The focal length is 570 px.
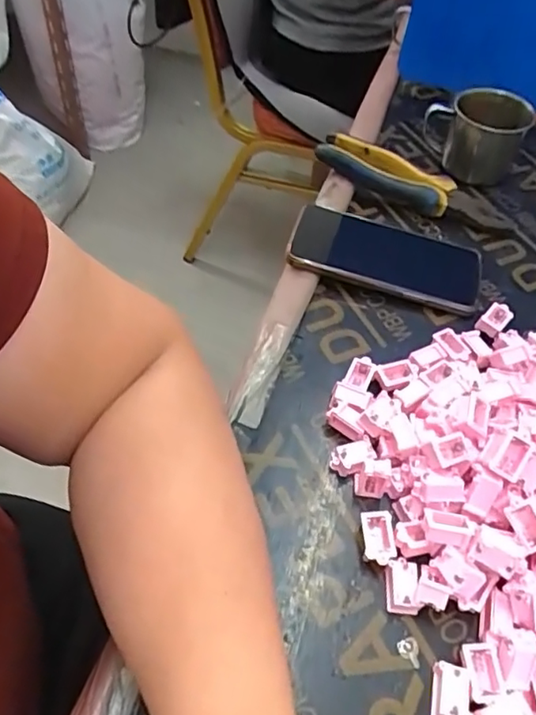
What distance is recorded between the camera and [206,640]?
0.253 metres

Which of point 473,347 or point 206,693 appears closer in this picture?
point 206,693

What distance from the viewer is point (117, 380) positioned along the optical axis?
310mm

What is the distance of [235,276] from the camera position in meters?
1.439

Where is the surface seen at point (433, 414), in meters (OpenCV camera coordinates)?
(0.111, 0.038, 0.380)

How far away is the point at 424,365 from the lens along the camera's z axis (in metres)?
0.418

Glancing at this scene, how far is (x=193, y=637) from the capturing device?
25.3cm

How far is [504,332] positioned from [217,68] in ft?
2.925

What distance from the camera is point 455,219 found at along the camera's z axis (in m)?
0.535

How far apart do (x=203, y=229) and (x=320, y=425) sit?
1.075m

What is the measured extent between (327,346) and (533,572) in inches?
8.17

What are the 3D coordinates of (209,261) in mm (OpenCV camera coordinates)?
(-151, -246, 1455)

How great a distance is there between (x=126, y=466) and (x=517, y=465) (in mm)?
227

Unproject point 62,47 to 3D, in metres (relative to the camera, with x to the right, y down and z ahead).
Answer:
(-0.516, -0.775, 1.419)

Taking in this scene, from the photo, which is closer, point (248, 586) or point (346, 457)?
point (248, 586)

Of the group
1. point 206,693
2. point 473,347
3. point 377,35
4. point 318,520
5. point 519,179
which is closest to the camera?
point 206,693

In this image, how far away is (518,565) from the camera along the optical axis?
0.311 m

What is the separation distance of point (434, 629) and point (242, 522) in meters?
0.132

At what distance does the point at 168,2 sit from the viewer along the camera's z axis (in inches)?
43.18

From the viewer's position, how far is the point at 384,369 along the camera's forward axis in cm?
41.4

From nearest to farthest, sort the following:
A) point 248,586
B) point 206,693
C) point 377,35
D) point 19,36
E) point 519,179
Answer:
1. point 206,693
2. point 248,586
3. point 519,179
4. point 377,35
5. point 19,36

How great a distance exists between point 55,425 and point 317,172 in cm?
96.1

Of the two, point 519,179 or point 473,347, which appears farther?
point 519,179
